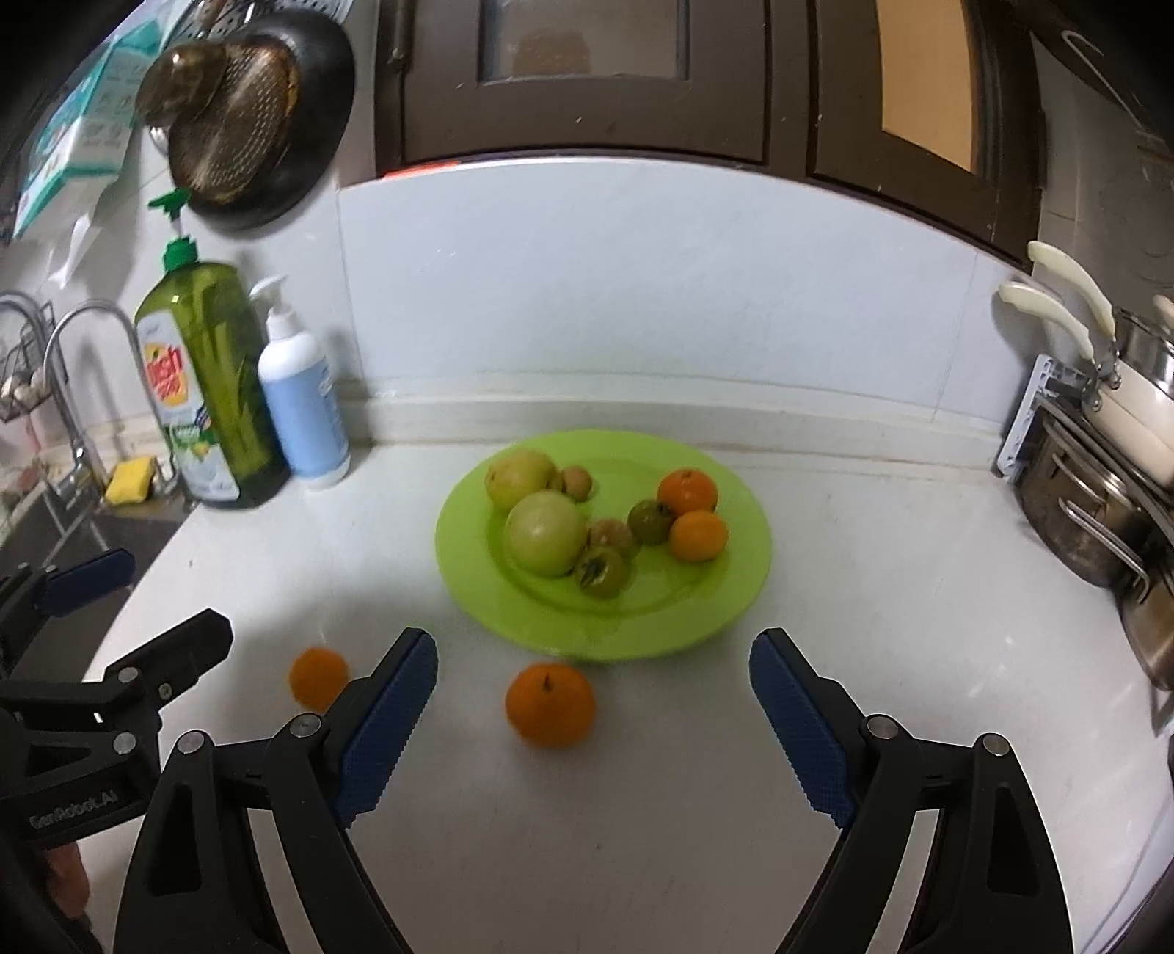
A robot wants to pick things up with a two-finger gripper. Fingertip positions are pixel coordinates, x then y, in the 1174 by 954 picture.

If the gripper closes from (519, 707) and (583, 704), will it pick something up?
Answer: No

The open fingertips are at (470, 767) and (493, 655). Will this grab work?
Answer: No

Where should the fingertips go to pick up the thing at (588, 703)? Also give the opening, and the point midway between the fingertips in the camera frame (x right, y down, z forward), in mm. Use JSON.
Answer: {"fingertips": [[489, 722], [614, 707]], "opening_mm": 61, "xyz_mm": [-20, 101, 199]}

